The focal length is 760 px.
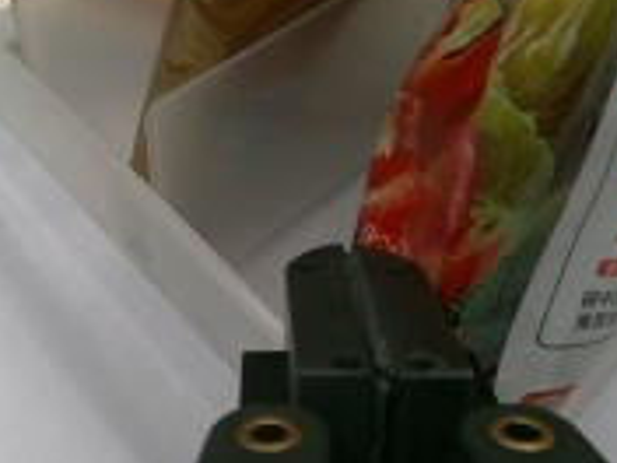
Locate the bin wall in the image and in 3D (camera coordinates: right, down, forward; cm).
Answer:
(106, 166), at (-4.0, -1.3, 14.9)

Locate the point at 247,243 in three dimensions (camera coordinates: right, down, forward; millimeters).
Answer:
(-16, 3, 192)

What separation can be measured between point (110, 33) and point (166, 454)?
0.332 ft

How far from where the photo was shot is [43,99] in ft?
0.528

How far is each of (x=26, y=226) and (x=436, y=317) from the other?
0.148 m

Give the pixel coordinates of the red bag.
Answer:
(492, 135)

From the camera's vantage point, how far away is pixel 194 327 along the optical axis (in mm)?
181

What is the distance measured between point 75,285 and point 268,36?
82mm

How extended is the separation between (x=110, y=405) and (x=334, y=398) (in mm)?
105

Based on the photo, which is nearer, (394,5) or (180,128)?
(180,128)

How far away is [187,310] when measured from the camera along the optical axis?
171 mm

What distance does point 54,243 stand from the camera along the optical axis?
0.199m

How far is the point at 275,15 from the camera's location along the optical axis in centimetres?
15.1

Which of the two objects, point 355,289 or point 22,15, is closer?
point 355,289

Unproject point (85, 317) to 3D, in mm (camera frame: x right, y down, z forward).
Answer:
(-54, 21, 184)

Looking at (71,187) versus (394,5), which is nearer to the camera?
(394,5)

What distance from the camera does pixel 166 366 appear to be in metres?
0.175

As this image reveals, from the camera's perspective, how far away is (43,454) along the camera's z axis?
0.527 ft

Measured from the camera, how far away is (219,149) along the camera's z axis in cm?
16.3
